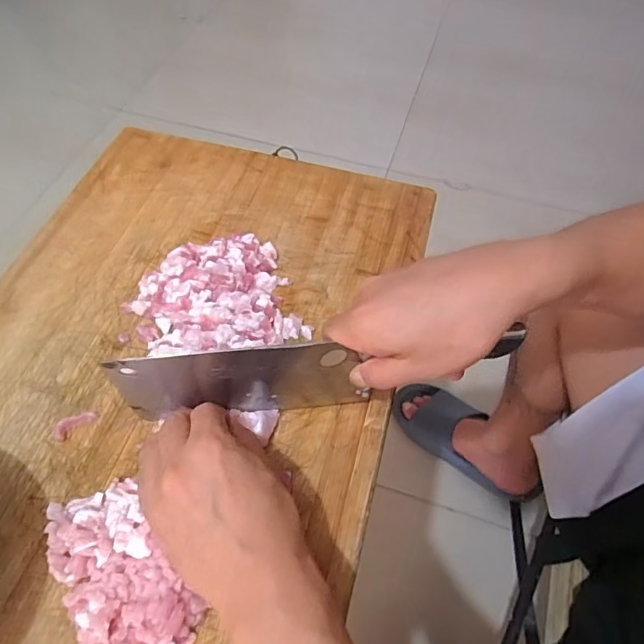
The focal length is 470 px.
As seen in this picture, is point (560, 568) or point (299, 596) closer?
point (299, 596)

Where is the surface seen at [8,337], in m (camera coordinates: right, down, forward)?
(-0.281, 0.014, 0.421)

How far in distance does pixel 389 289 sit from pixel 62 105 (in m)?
1.496

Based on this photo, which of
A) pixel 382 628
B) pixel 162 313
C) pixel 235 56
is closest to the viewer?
pixel 162 313

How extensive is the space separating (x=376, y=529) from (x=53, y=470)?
0.556m

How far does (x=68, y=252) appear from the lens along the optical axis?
1.562 feet

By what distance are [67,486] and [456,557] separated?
0.628 m

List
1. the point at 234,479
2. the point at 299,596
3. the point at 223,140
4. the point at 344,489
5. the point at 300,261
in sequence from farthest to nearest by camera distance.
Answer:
the point at 223,140 → the point at 300,261 → the point at 344,489 → the point at 234,479 → the point at 299,596

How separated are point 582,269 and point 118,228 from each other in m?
0.432

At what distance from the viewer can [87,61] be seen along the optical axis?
155.7 cm

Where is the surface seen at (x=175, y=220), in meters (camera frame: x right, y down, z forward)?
(-0.158, -0.109, 0.505)

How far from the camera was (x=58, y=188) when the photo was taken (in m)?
1.234

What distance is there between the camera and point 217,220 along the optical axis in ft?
1.647

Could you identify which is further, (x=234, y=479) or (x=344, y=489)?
(x=344, y=489)

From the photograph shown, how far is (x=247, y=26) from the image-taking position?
4.961 ft

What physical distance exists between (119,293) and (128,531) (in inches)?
8.89

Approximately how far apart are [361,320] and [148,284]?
24.2cm

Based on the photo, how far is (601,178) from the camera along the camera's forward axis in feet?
4.583

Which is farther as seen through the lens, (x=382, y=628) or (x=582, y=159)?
(x=582, y=159)

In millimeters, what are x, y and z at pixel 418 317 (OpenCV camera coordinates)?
(56, -3, 274)

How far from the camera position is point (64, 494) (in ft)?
1.152

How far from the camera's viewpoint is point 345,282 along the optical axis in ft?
1.518

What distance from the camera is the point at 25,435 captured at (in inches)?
14.74
